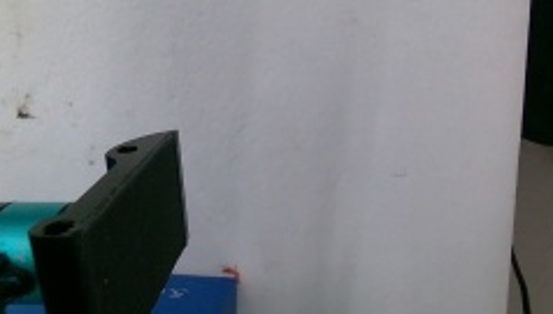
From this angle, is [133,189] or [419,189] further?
[419,189]

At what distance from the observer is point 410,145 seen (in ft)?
0.83

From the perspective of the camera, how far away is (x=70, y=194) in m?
0.27

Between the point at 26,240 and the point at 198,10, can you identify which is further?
the point at 198,10

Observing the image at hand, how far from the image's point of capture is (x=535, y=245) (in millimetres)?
796

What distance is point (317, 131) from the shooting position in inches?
10.10

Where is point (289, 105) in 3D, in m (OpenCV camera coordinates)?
(0.007, -0.026, 0.257)

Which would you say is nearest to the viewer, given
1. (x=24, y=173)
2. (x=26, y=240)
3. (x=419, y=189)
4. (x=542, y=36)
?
(x=26, y=240)

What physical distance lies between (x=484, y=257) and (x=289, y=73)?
5.44 inches

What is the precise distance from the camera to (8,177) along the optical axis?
0.902 ft

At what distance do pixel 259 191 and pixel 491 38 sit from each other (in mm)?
142

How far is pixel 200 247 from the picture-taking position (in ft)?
0.88

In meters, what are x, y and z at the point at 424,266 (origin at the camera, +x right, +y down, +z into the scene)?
(0.077, 0.057, 0.255)

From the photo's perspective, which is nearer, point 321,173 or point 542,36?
point 321,173

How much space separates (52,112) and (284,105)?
4.71 inches

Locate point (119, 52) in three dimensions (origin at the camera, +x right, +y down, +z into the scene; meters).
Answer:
(-0.079, -0.053, 0.264)

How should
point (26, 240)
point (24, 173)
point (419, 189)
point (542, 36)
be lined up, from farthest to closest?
point (542, 36)
point (24, 173)
point (419, 189)
point (26, 240)

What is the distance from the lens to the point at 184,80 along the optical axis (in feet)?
0.86

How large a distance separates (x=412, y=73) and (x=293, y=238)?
0.10m

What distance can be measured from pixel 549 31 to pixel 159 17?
275 millimetres

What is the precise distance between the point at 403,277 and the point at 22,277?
0.691 feet

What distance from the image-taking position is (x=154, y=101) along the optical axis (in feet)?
0.87

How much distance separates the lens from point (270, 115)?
258 millimetres
